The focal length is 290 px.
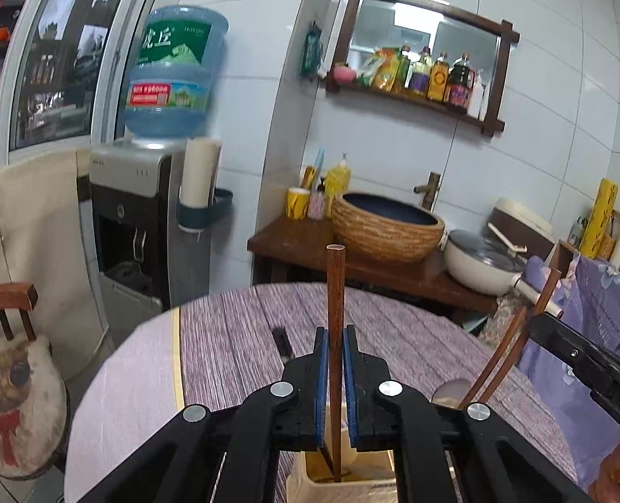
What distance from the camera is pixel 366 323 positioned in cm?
54.8

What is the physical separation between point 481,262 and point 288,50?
825 mm

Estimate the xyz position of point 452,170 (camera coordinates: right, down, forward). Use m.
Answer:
(0.581, -0.342, 1.031)

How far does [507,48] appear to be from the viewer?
0.737 metres

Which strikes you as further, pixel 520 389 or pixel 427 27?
pixel 427 27

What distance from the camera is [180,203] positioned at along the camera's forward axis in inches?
26.51

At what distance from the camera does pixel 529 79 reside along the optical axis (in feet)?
2.553

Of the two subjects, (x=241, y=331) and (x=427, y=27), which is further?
(x=427, y=27)

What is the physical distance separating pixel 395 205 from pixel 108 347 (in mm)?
1261

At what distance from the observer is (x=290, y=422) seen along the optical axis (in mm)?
68

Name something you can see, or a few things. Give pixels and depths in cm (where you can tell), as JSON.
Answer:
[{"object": "pot", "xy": [482, 266], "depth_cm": 69.3}, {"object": "basin", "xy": [385, 229], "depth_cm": 75.8}, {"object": "purple striped cloth", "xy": [404, 321], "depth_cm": 57.3}, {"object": "cream plastic utensil holder", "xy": [344, 501], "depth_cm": 15.6}, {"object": "cat cushion", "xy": [10, 395]}, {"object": "water dispenser", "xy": [135, 229]}]

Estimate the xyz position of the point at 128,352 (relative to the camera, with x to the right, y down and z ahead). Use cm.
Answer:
(-28.4, 15.0, 35.3)

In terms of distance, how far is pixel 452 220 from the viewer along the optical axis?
3.611 ft

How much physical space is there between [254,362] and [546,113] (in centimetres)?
141.8

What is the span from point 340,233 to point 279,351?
0.505 m

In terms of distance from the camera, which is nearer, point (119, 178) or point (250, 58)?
point (119, 178)

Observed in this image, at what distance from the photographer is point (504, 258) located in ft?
2.338

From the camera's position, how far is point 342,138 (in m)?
1.101
